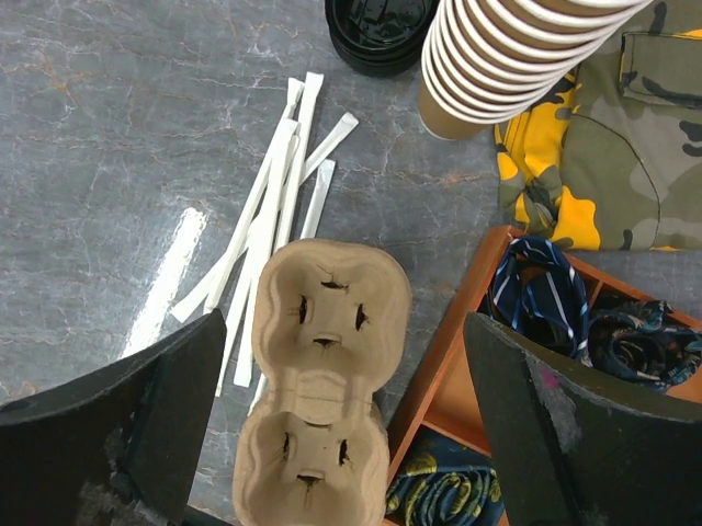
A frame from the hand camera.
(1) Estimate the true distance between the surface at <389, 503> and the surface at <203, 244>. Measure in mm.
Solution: 268 mm.
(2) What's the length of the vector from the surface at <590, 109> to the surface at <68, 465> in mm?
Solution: 422 mm.
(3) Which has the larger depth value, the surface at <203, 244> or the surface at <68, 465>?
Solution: The surface at <203, 244>.
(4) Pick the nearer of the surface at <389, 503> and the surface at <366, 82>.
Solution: The surface at <389, 503>.
